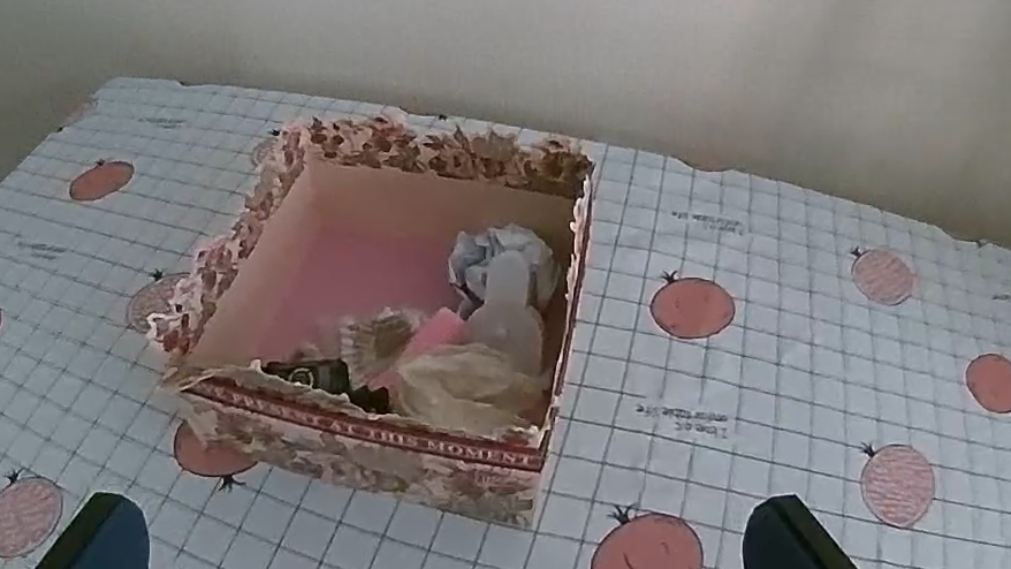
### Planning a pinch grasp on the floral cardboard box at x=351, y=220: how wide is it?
25.5 cm

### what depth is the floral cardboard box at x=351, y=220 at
58.6 cm

